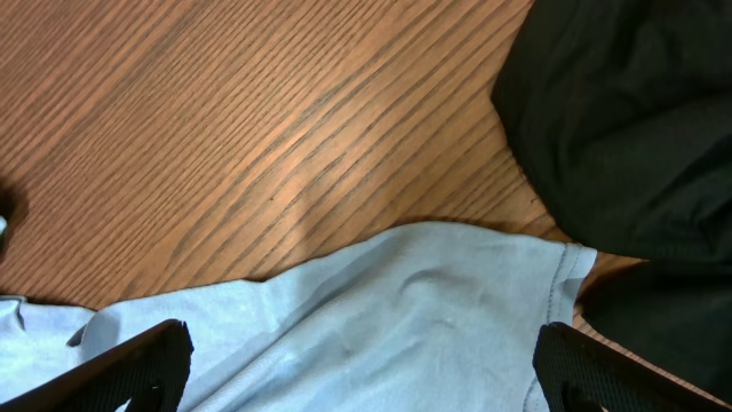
fingertip plane to the pale blue sleeve fabric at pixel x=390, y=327 - 0.097 m
the pale blue sleeve fabric lateral side relative to the gripper - right
